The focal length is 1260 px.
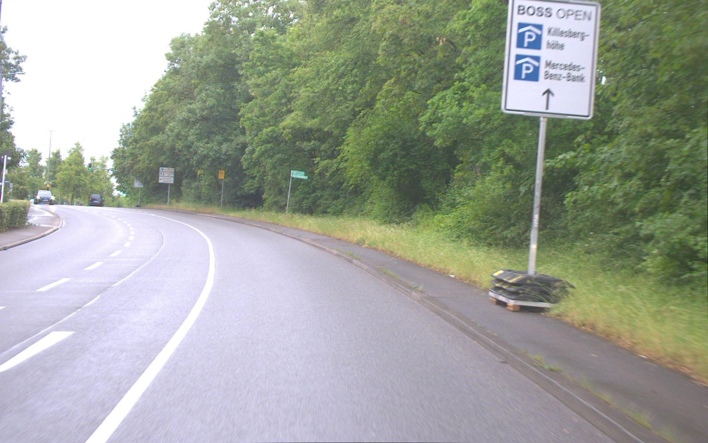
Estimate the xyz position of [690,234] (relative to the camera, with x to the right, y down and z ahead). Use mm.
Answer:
(4966, 250, 18496)

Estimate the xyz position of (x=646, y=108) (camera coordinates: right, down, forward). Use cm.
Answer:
(553, -202, 2368)

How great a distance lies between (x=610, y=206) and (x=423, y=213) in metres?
23.5

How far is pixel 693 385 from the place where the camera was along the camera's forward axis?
10.3m

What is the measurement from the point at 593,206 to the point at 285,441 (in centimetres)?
1830

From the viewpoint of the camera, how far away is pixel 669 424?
8.24m

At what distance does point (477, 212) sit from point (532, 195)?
7.98 meters

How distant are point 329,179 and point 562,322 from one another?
56.3 m

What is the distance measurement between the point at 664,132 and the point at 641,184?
969 mm

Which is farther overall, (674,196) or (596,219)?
(596,219)

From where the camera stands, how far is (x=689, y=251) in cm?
1863

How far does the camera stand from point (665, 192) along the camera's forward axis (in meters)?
21.5

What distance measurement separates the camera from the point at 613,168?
2356cm

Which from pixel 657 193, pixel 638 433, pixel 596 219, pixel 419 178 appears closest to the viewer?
pixel 638 433

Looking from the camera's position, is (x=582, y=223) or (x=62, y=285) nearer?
(x=62, y=285)

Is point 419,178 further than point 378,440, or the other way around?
point 419,178

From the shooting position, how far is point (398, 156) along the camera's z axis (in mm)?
45963

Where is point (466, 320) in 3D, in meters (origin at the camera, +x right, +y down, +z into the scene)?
(1.38, 1.24, 15.26)

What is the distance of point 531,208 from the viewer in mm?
30791

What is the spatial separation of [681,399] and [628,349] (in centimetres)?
322

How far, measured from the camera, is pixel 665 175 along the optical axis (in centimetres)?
2218

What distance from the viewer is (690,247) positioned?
1855 cm

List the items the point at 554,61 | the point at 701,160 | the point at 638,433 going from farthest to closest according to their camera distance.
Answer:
1. the point at 701,160
2. the point at 554,61
3. the point at 638,433
